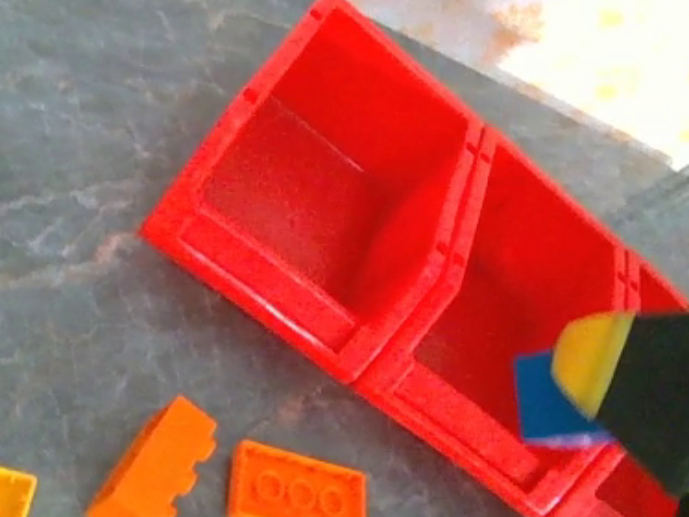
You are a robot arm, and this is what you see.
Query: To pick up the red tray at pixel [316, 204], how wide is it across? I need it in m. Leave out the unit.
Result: 0.120
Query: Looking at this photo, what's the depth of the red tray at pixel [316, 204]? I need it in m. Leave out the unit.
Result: 0.425
